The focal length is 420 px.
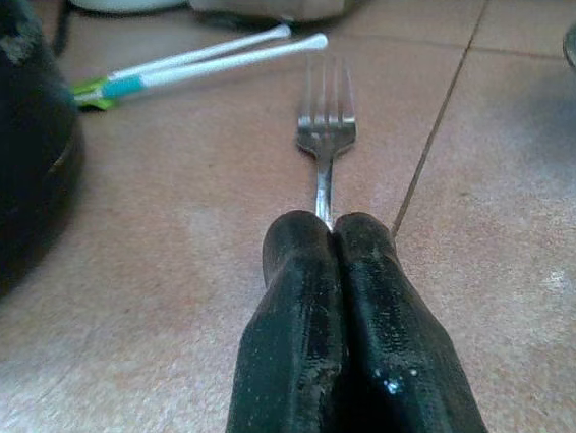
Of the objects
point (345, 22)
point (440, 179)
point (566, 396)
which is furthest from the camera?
point (345, 22)

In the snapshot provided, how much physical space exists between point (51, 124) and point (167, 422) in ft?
0.292

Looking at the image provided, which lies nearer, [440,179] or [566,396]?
[566,396]

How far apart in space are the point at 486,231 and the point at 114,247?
118 mm

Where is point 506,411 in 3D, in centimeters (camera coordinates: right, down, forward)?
(4.7, 4.2, 8.6)

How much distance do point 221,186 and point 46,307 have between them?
0.218ft

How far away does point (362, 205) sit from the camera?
0.138m

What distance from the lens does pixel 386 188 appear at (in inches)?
5.62

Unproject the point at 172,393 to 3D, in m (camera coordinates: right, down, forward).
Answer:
(-0.027, 0.042, 0.097)

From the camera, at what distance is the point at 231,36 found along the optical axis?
0.259 m

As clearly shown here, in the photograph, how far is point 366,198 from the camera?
0.460 ft

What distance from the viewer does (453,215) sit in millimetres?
130

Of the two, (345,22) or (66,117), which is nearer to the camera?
(66,117)

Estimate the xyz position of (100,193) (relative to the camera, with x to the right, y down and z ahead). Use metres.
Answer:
(-0.070, -0.009, 0.154)

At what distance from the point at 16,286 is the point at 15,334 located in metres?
0.018

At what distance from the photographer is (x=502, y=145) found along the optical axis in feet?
0.506

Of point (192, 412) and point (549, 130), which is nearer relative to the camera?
point (192, 412)

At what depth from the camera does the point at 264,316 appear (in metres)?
0.067

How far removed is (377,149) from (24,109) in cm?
11.6

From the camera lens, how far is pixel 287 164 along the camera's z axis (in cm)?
15.8

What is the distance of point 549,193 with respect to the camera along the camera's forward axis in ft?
0.436

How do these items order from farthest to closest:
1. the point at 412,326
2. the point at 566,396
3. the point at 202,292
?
1. the point at 202,292
2. the point at 566,396
3. the point at 412,326

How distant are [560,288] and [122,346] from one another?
0.117m
